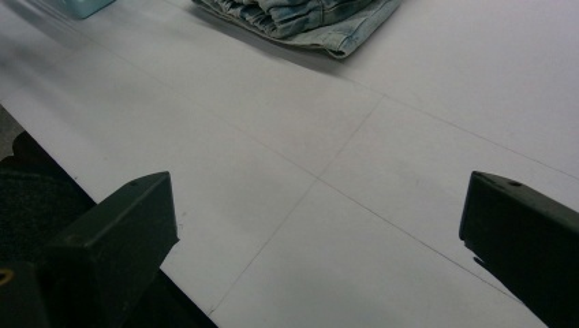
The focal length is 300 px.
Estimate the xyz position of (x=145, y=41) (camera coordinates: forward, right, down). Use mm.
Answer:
(312, -152, -129)

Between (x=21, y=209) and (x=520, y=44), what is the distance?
0.409m

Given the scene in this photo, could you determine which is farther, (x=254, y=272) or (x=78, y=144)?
(x=78, y=144)

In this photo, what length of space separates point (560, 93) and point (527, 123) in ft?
0.135

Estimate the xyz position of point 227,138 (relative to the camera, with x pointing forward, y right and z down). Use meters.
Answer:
(0.235, -0.049, -0.020)

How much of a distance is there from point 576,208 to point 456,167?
6.8cm

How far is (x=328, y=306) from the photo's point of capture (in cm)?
16.6

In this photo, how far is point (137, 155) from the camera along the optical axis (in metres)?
0.237

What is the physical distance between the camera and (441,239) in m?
0.177

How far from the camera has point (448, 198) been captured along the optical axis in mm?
189

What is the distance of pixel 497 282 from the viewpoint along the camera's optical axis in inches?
6.37

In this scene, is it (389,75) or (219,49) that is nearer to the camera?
(389,75)

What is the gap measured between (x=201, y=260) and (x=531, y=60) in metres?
0.297

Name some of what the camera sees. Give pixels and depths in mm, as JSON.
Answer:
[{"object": "jeans", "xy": [307, 17], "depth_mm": 252}]

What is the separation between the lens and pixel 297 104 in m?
0.245

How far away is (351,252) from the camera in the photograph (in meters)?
0.179

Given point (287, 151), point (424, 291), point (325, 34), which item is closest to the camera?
point (424, 291)

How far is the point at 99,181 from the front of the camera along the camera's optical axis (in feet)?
0.747
